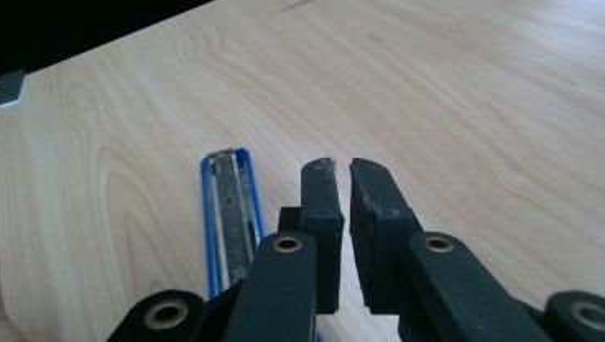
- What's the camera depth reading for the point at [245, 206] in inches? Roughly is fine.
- around 6 in
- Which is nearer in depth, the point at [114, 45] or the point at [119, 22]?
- the point at [114, 45]
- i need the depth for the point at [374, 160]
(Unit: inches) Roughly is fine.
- around 8 in
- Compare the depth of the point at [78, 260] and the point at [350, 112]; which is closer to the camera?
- the point at [78, 260]
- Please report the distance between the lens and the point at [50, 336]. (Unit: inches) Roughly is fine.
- around 7 in
